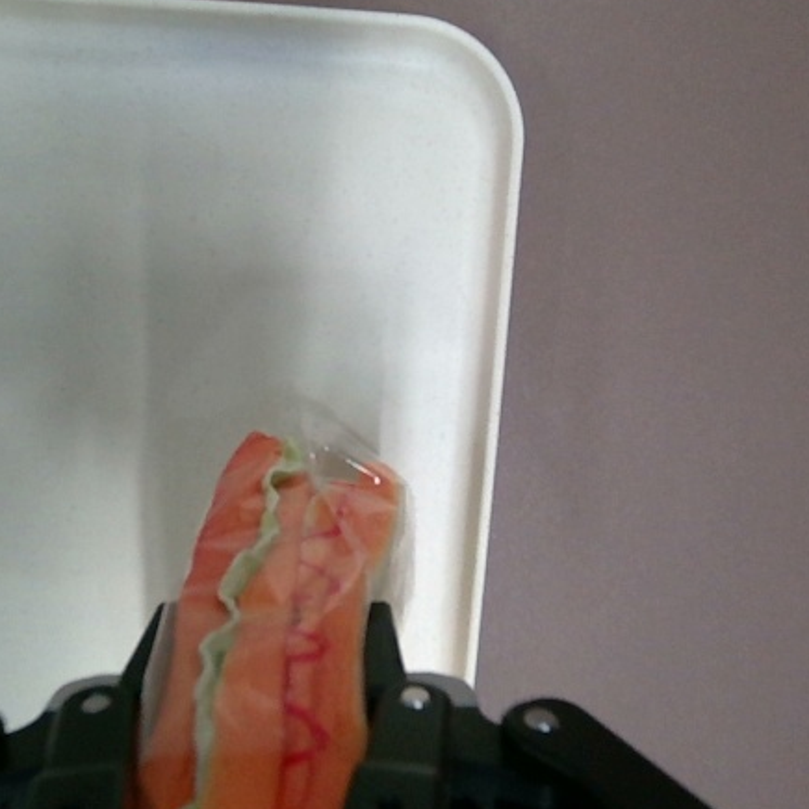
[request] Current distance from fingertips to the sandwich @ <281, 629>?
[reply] Straight-line range from the fingertips to the sandwich @ <281, 629>: 0.019 m.
